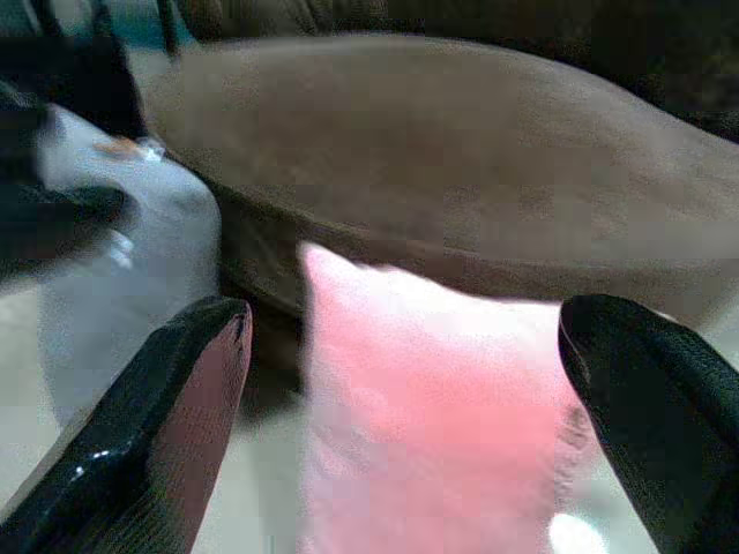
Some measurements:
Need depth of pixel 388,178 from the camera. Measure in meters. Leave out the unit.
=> 0.417
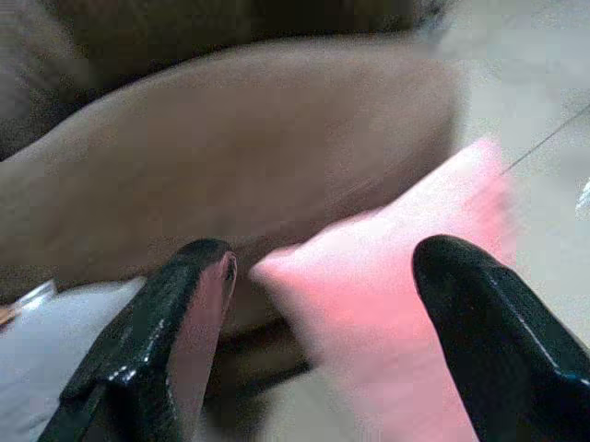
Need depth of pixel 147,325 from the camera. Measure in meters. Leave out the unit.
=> 0.063
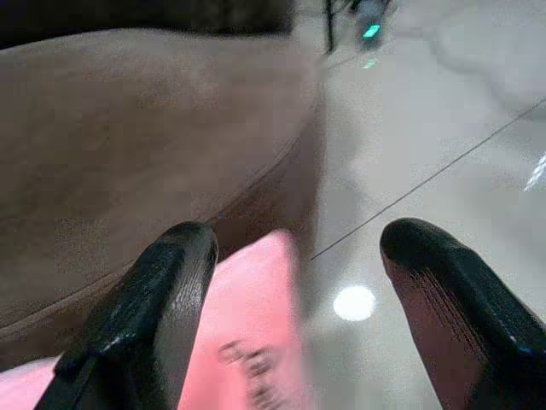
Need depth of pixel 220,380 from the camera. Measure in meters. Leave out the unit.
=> 0.216
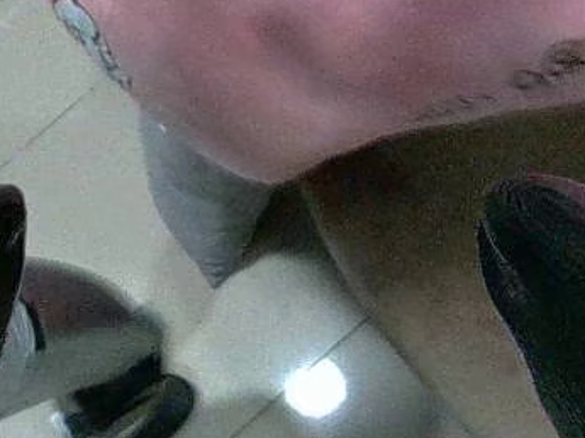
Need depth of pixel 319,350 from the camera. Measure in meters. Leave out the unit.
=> 0.855
